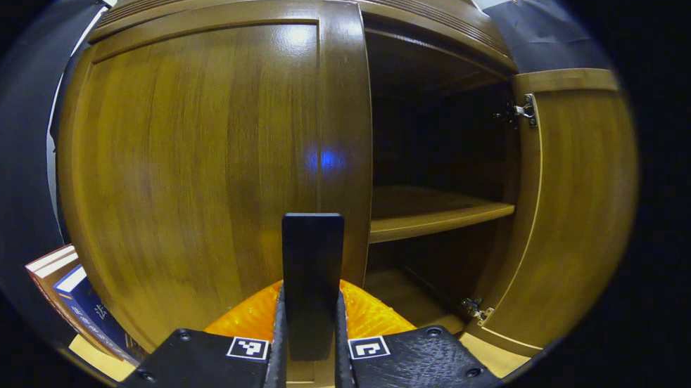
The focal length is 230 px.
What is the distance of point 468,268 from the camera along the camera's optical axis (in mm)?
350

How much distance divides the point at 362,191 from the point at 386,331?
0.10 meters

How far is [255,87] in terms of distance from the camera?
12.6cm

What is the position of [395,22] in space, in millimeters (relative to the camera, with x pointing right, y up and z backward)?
(58, 185, -153)

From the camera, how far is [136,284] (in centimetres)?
12.7

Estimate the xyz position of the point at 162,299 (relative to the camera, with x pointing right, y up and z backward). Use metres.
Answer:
(-0.165, -0.119, -0.136)

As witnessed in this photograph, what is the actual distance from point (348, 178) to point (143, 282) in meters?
0.21

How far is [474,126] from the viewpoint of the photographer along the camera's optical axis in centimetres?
32.5

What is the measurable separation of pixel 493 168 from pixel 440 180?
0.470ft

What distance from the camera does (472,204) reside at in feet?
0.92

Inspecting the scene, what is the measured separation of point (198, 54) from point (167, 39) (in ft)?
0.14

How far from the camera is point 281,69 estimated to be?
0.13m

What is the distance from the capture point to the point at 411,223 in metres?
0.20

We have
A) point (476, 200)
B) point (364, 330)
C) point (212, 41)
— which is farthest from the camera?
point (476, 200)

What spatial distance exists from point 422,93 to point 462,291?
0.45 m

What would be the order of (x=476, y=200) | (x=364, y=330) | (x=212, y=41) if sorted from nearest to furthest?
1. (x=364, y=330)
2. (x=212, y=41)
3. (x=476, y=200)

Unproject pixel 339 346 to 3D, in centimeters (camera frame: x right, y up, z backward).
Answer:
(0.1, -6.9, -7.0)

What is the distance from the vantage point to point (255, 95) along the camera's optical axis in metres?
0.13

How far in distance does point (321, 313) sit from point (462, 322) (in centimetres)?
38.3

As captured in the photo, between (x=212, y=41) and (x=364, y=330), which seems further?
(x=212, y=41)

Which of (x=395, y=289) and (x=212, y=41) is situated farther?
(x=395, y=289)

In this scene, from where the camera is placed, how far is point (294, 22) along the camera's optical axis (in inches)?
4.42

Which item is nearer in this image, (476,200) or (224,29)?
(224,29)
